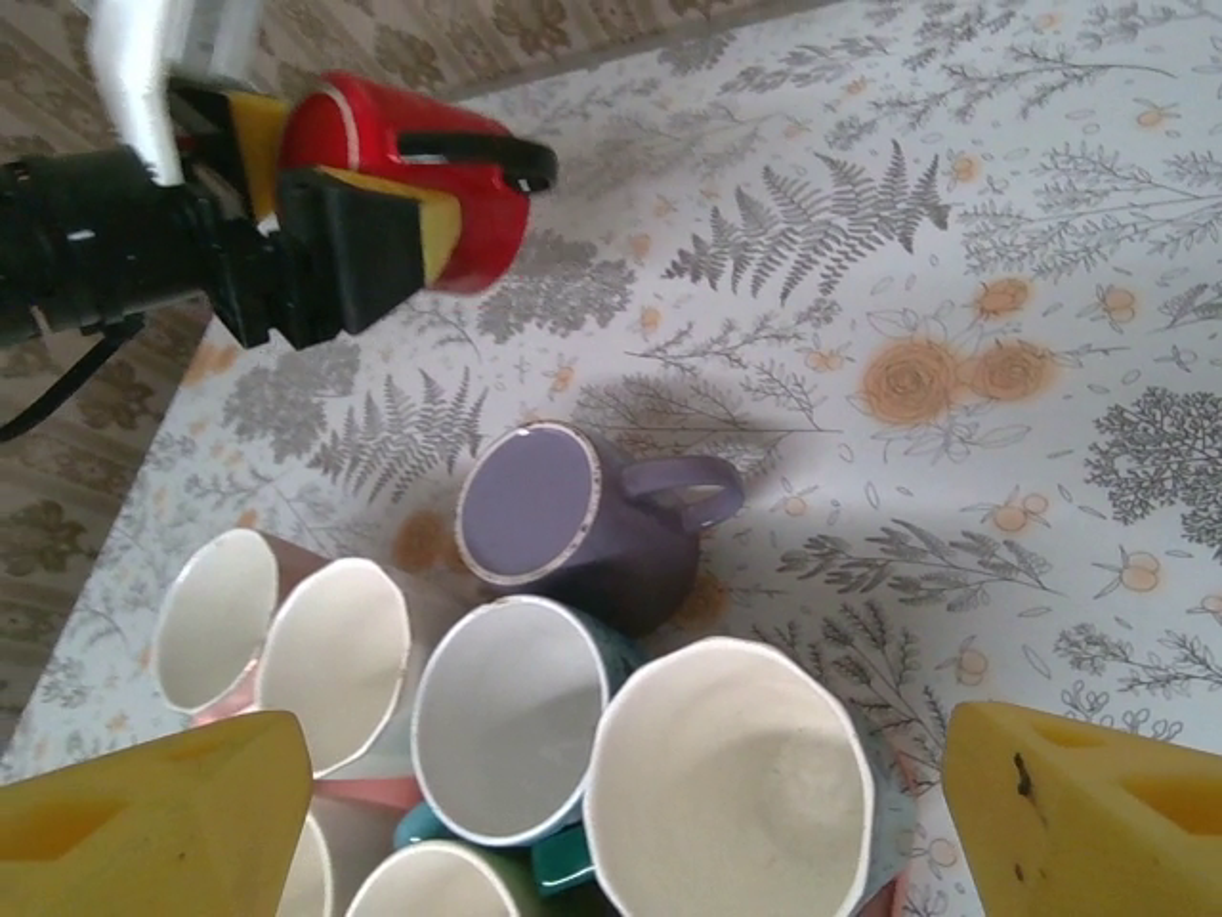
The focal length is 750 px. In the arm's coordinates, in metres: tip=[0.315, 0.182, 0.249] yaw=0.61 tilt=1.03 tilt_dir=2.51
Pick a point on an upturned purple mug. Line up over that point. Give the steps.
Upturned purple mug: at (554, 507)
Where the gripper would land: (881, 809)
Offset right in the image: about -0.105 m
Offset up in the image: about 0.116 m
Image right, in the arm's axes = (cos(yaw), sin(yaw)) = (cos(0.61), sin(0.61)) = (0.820, 0.573)
Image up, in the arm's axes = (-sin(yaw), cos(yaw)) = (-0.573, 0.820)
Move = offset right * image right + offset up * image up = -0.105 * (0.820, 0.573) + 0.116 * (-0.573, 0.820) = (-0.153, 0.035) m
Goal = tip + move = (0.315, 0.182) + (-0.153, 0.035) = (0.162, 0.217) m
Length of the move = sqrt((-0.153)^2 + 0.035^2) = 0.157 m
Lined up to begin with (within 0.02 m)? 0.157 >= 0.02, so no
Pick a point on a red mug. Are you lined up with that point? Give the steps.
Red mug: at (493, 230)
Where the gripper would land: (881, 809)
Offset right in the image: about -0.104 m
Offset up in the image: about 0.220 m
Image right, in the arm's axes = (cos(yaw), sin(yaw)) = (cos(0.61), sin(0.61)) = (0.820, 0.573)
Image up, in the arm's axes = (-sin(yaw), cos(yaw)) = (-0.573, 0.820)
Move = offset right * image right + offset up * image up = -0.104 * (0.820, 0.573) + 0.220 * (-0.573, 0.820) = (-0.211, 0.121) m
Goal = tip + move = (0.315, 0.182) + (-0.211, 0.121) = (0.104, 0.303) m
Length of the move = sqrt((-0.211)^2 + 0.121^2) = 0.243 m
Lined up (within 0.02 m)? 0.243 >= 0.02, so no
